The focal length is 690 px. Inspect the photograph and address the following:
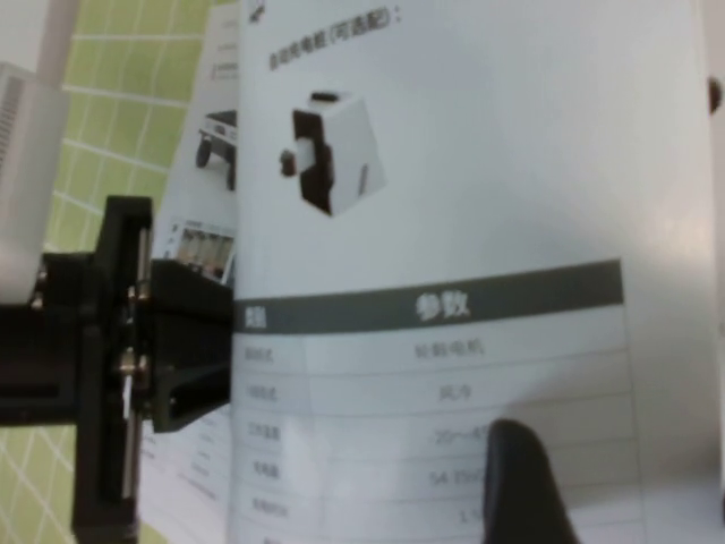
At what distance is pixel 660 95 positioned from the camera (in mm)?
121

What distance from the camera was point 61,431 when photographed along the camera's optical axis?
1.505 ft

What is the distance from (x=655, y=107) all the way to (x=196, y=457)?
0.929ft

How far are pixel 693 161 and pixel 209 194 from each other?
28.7cm

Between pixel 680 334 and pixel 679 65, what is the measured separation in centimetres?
4.7

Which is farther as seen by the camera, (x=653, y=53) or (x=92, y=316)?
(x=92, y=316)

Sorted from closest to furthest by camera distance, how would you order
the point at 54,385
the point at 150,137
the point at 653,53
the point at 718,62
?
1. the point at 653,53
2. the point at 718,62
3. the point at 54,385
4. the point at 150,137

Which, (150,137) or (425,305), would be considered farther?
(150,137)

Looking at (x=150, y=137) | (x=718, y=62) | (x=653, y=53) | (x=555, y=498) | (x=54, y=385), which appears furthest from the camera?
(x=150, y=137)

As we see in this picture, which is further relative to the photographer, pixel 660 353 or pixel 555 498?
pixel 660 353

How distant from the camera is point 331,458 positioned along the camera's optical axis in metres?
0.137

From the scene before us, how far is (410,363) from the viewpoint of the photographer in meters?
0.131

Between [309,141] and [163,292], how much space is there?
153mm

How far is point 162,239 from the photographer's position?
39.9 centimetres

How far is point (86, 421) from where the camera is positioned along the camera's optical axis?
229 mm

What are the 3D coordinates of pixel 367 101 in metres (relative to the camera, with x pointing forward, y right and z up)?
(0.133, 0.001, 0.036)

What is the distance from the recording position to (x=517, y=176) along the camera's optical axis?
126 millimetres

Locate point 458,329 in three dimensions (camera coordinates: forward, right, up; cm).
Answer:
(12.8, 1.8, -0.8)

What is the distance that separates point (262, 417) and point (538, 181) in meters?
0.072

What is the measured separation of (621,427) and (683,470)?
14 mm

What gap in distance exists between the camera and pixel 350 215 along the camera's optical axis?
134 mm

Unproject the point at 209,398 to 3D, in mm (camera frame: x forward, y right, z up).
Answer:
(280, -61, -45)

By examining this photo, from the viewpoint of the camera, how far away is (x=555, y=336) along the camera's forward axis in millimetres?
125
